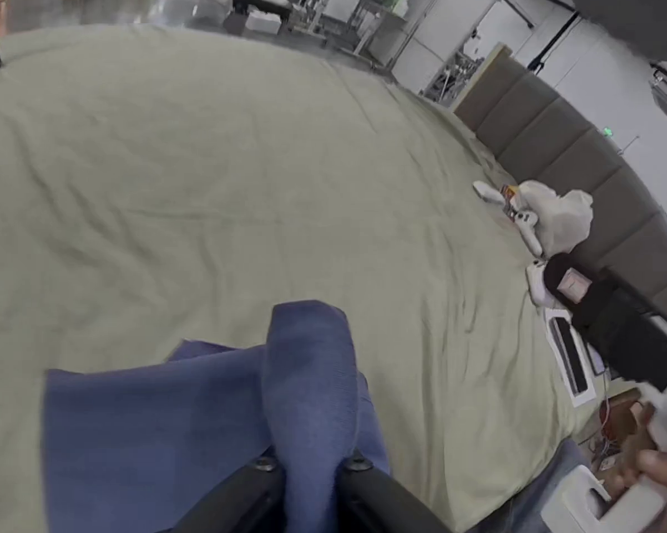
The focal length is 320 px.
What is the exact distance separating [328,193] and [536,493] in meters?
0.472

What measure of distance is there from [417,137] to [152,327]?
2.298 feet

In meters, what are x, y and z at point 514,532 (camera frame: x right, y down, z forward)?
(0.220, 0.299, 0.235)

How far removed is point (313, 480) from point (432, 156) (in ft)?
2.333

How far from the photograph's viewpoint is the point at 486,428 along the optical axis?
294mm

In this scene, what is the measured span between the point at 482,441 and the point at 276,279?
278mm

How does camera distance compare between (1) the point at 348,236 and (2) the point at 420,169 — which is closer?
(1) the point at 348,236

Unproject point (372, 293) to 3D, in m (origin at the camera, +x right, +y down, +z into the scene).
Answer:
(0.041, 0.028, 0.332)

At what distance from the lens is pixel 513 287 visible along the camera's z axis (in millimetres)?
511

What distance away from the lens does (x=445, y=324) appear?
359mm

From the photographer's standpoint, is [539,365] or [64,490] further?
[539,365]

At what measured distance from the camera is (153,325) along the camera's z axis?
0.681 feet

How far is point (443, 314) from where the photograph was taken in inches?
14.48

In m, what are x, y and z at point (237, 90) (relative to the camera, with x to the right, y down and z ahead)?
(-0.162, -0.316, 0.488)

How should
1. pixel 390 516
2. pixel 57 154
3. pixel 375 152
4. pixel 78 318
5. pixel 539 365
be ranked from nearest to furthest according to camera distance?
1. pixel 390 516
2. pixel 78 318
3. pixel 57 154
4. pixel 539 365
5. pixel 375 152

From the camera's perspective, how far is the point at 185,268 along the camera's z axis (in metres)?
0.249

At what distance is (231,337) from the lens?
232 mm

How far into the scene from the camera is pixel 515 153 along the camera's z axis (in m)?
0.905

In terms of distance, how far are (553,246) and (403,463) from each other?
2.308 feet

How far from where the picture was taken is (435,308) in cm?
36.7

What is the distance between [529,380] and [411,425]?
0.252 m

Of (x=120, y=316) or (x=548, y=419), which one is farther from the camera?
(x=548, y=419)

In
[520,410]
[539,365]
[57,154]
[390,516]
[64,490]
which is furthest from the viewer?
[539,365]
